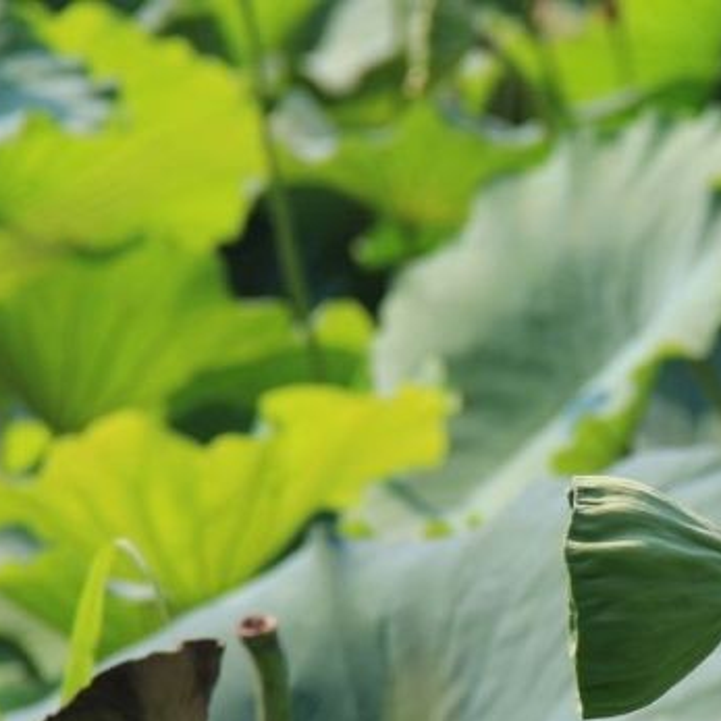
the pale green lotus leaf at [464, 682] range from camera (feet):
6.3
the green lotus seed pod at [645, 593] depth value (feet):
4.2
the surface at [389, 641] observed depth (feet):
6.5
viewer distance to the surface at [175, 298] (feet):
8.8
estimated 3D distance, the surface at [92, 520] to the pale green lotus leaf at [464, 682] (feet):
1.5
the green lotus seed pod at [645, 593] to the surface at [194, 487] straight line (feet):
3.4
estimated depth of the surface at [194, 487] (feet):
7.4
